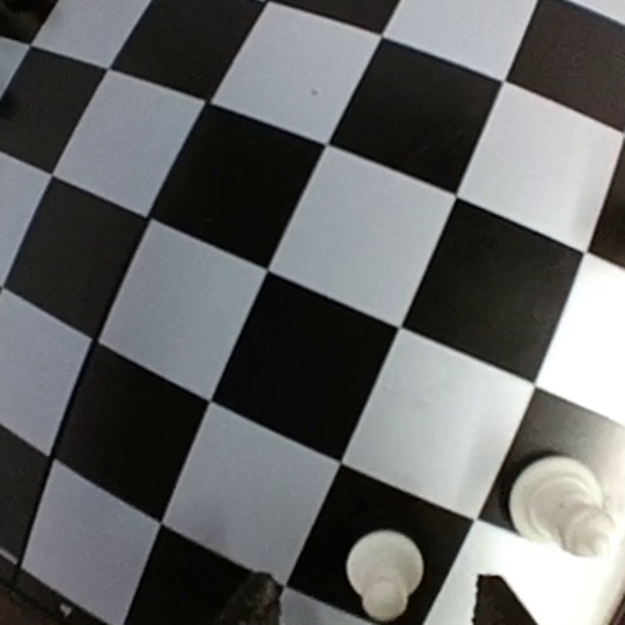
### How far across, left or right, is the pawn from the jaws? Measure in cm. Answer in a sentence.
With respect to the gripper tips, the lateral displacement of the pawn is 0.2 centimetres to the right.

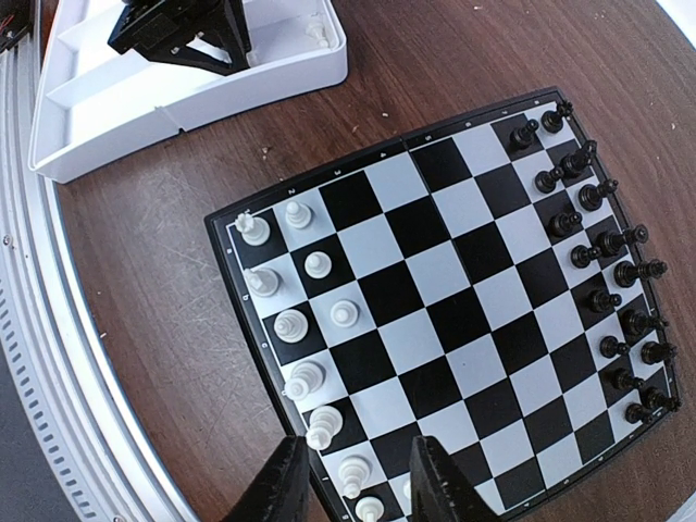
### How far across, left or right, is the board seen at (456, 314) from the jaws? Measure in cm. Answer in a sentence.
With respect to the gripper tips, the lateral displacement of the board is 6.0 centimetres to the right.

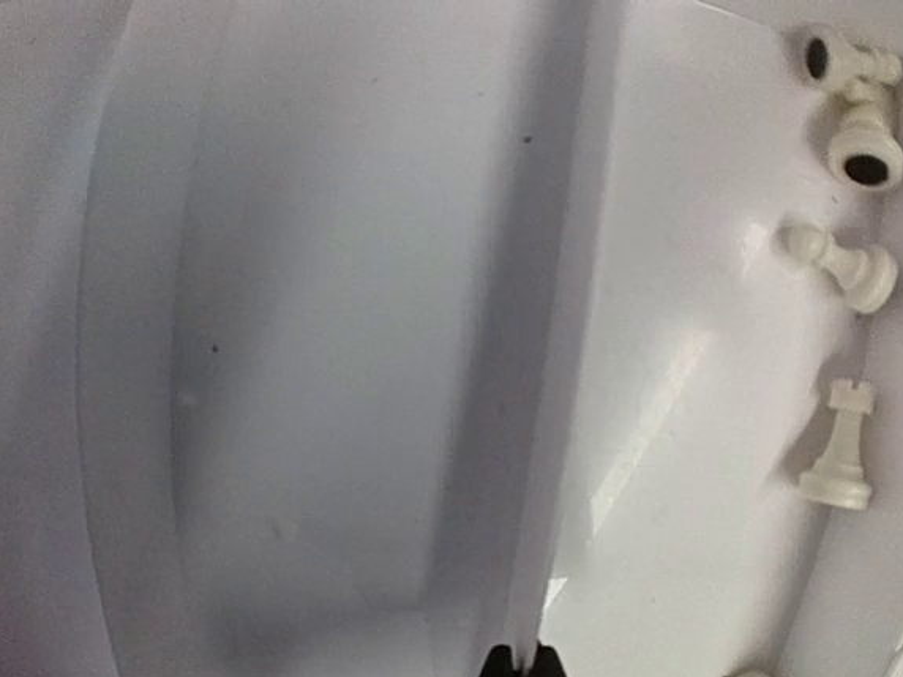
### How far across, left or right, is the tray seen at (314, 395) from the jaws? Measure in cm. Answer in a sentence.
With respect to the gripper tips, the lateral displacement of the tray seen at (314, 395) is 4.1 centimetres to the left.

